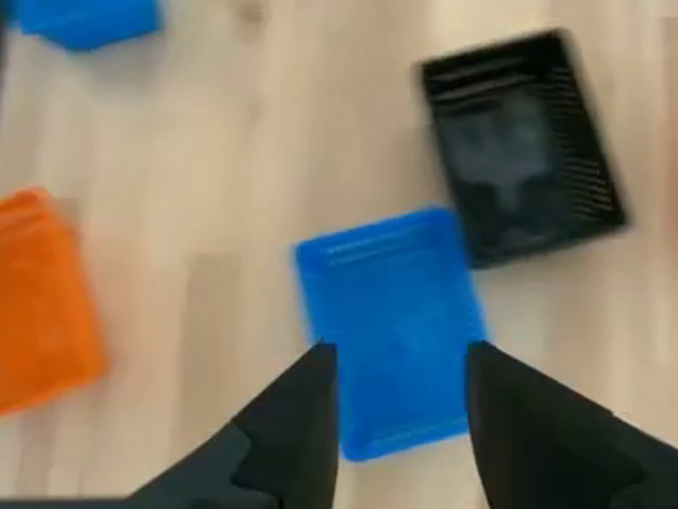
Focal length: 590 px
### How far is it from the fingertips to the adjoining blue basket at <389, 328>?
34.8 centimetres

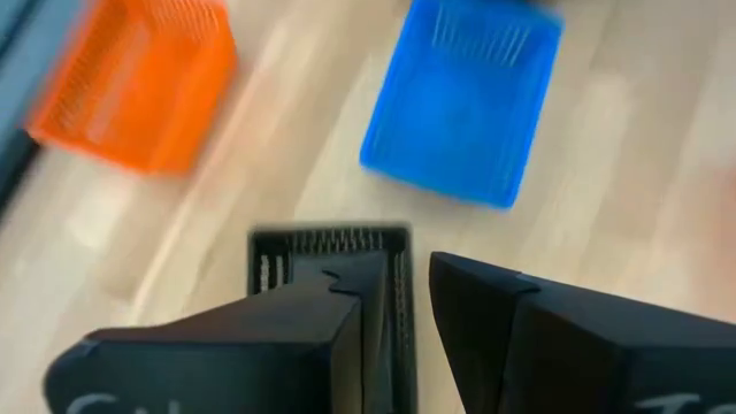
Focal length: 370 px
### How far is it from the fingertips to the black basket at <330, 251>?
20.9 centimetres

